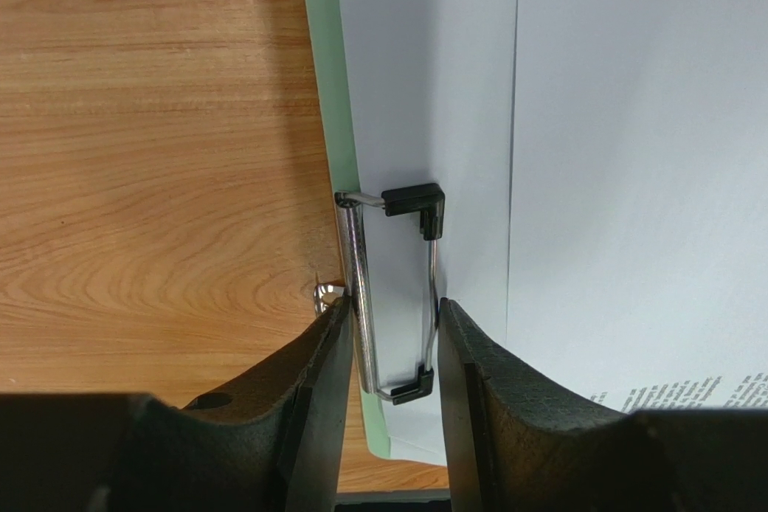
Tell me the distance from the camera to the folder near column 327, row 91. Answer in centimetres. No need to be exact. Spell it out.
Eleven centimetres.

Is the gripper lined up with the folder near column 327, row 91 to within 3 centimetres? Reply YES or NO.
NO.

